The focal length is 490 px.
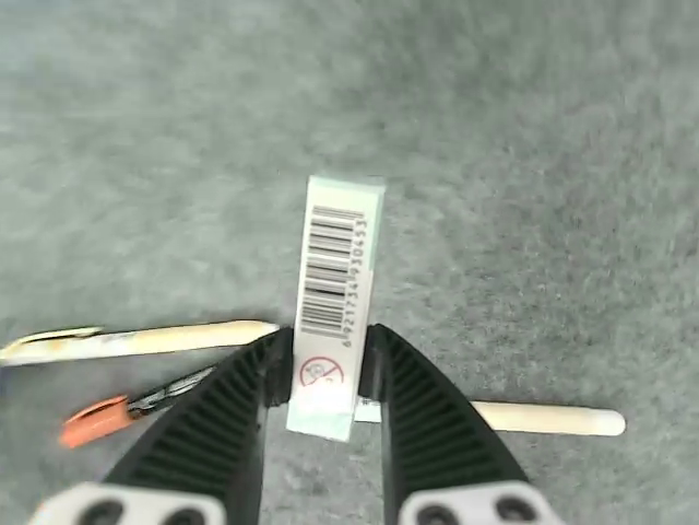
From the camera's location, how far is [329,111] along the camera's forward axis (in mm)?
210

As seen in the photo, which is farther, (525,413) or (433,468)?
(525,413)

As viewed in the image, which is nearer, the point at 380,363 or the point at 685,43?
the point at 380,363

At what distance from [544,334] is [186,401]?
0.180 m

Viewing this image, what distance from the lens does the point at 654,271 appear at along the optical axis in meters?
0.216

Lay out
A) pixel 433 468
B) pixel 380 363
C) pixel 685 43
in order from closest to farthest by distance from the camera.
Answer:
1. pixel 433 468
2. pixel 380 363
3. pixel 685 43

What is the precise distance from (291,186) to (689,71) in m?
0.167

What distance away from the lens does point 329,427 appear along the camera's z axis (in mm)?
128

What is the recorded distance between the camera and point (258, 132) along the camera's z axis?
21.6 cm

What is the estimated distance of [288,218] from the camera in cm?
22.6

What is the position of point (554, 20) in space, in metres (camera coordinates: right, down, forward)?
(0.082, -0.092, 0.193)

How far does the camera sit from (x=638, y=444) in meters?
0.240

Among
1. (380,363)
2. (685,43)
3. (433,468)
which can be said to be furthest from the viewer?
(685,43)

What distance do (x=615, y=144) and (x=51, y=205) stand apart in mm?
254

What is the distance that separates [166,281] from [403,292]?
4.55 inches

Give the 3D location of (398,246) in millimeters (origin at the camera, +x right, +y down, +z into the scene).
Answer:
(25, -5, 224)

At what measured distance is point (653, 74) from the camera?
19.5cm

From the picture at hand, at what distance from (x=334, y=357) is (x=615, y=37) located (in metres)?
0.168

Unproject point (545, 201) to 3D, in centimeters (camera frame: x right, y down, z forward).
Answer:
(8.6, -2.4, 21.2)

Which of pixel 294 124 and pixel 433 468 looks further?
pixel 294 124

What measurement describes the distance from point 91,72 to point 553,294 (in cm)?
22.6

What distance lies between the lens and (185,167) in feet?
0.736

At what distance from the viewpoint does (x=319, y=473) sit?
0.264 meters
